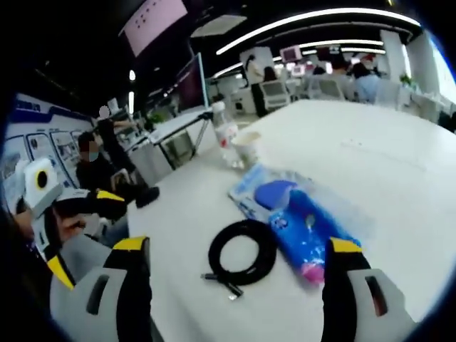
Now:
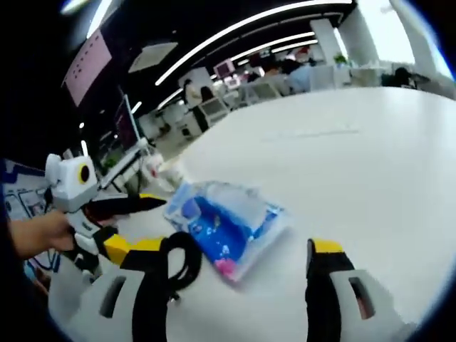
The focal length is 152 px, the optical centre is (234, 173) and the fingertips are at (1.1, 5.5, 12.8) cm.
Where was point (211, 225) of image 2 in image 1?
[302, 224]
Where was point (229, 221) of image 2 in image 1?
[332, 228]
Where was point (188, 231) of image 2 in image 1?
[266, 222]
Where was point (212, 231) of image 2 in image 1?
[302, 230]
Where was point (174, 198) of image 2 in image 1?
[246, 178]
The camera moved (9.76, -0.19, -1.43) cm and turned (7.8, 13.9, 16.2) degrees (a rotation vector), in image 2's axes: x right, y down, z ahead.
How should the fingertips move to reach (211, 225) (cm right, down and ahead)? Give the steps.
Match in image 1: (302, 224)
Lens distortion: too large to triangulate
Depth by eye ≈ 20.5 cm
Right of the camera ≈ -3.2 cm
Down from the camera ≈ 7.3 cm
From the fingertips = (right, down, depth) − fingertips = (-3.2, 7.3, 20.5) − (1.1, 5.5, 12.8) = (-4.3, 1.8, 7.7) cm
Between the fingers? no
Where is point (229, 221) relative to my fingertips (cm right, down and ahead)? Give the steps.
Match in image 1: (332, 228)
Lens distortion: too large to triangulate
Depth by eye ≈ 17.8 cm
Right of the camera ≈ -0.7 cm
Down from the camera ≈ 5.8 cm
From the fingertips = (right, down, depth) − fingertips = (-0.7, 5.8, 17.8) − (1.1, 5.5, 12.8) = (-1.8, 0.3, 5.0) cm
Between the fingers? no
